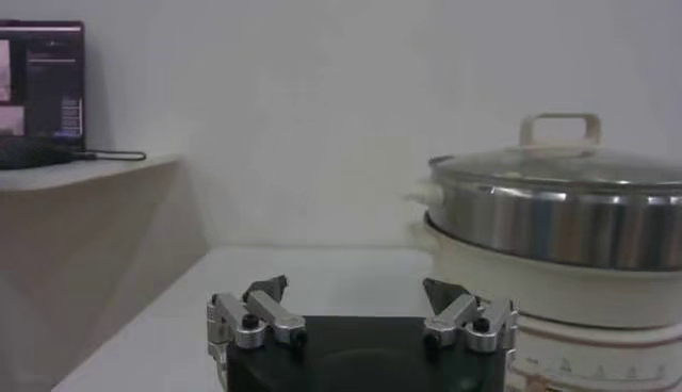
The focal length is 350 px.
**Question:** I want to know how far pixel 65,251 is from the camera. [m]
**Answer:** 0.803

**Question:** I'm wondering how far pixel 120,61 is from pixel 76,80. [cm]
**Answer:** 9.3

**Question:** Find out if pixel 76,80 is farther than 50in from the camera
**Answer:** nope

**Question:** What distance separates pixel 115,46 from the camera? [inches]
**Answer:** 28.6

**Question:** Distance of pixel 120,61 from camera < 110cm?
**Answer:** yep

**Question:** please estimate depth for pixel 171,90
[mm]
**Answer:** 735

